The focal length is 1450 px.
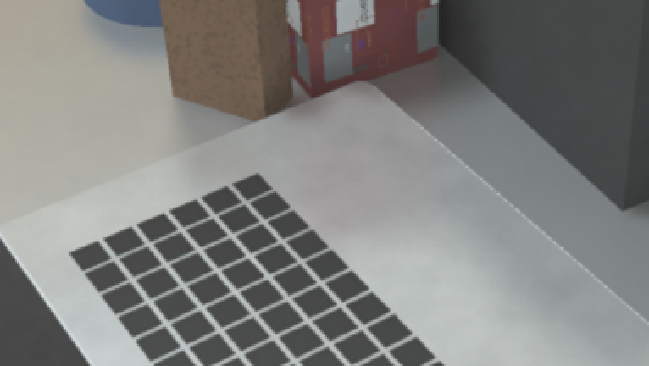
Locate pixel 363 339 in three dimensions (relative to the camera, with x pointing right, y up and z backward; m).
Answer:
(0.019, -0.075, -0.696)

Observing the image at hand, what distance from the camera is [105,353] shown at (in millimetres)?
700

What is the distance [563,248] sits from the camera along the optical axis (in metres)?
0.757

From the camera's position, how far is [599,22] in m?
0.734

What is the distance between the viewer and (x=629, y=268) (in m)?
0.742

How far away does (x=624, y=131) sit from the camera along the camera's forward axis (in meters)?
0.747

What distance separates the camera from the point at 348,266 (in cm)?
73.5

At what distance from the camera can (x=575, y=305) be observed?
0.707 metres

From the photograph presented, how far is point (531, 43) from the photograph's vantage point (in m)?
0.804

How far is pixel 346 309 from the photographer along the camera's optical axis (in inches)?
28.09
